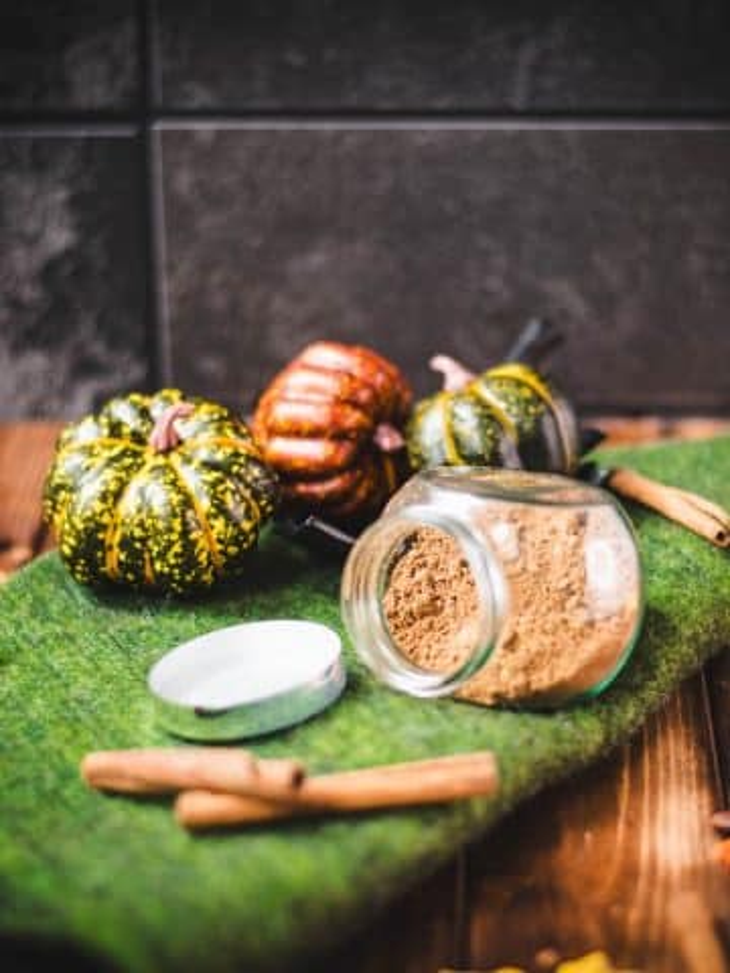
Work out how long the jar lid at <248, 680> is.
close to 52 mm

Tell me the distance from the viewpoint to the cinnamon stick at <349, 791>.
It's about 473 mm away.

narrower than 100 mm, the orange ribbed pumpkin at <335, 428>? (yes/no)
yes

